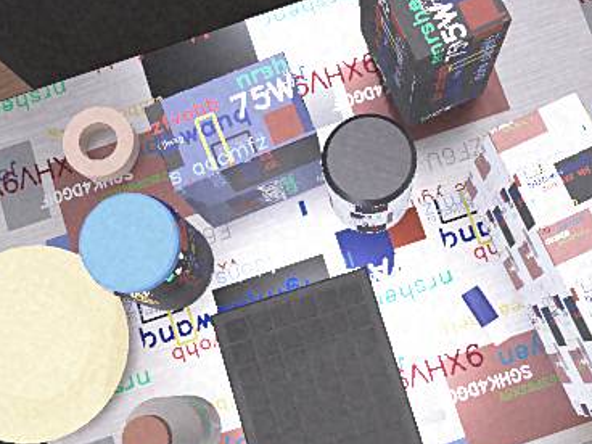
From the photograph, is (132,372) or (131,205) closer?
(131,205)

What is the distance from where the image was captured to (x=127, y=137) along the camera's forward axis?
759mm

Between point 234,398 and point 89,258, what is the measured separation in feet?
0.574

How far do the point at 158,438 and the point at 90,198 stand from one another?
0.254m

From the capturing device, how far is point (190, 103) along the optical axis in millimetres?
618

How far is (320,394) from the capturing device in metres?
0.716

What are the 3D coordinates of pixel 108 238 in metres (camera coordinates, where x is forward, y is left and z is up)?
(0.625, 0.125, -0.011)

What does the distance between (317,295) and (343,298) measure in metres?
0.020

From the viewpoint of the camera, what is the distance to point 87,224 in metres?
0.627

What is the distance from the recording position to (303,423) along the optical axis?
0.713m

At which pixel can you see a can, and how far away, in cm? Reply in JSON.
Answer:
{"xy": [369, 171], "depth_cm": 63.3}

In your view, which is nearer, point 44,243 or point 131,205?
point 131,205

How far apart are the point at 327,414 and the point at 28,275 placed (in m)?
0.266

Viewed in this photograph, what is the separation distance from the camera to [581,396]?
2.192 feet

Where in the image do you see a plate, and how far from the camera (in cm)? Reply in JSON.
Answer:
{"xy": [31, 345], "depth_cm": 75.1}

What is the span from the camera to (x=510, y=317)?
72.8 cm

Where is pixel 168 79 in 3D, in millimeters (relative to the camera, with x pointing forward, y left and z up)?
(784, 108, 120)

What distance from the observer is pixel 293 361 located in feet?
2.360

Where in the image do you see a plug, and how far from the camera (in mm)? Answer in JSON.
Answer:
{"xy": [486, 314], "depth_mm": 720}
